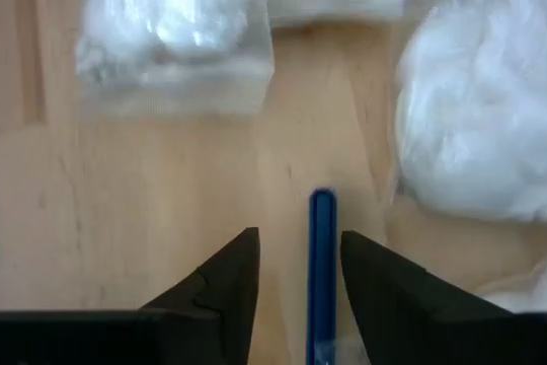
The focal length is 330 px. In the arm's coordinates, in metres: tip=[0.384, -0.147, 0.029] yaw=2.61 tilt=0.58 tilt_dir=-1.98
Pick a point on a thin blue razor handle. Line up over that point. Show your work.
Thin blue razor handle: at (321, 252)
Going straight down, the gripper lands at: (301, 244)
Offset right in the picture ≈ 0.007 m
Offset up in the picture ≈ -0.003 m
Picture right, in the arm's axes = (cos(yaw), sin(yaw)) = (cos(2.61), sin(2.61)) = (-0.862, 0.507)
Picture up, in the arm's axes = (-sin(yaw), cos(yaw)) = (-0.507, -0.862)
Move = offset right × picture right + offset up × picture up = 0.007 × (-0.862, 0.507) + (-0.003) × (-0.507, -0.862) = (-0.005, 0.006) m
New position = tip + move = (0.384, -0.147) + (-0.005, 0.006) = (0.379, -0.141) m
Length of the move = √((-0.005)² + 0.006²) = 0.008 m
Lined up before moving (within 0.02 m)? 0.008 < 0.02, so yes
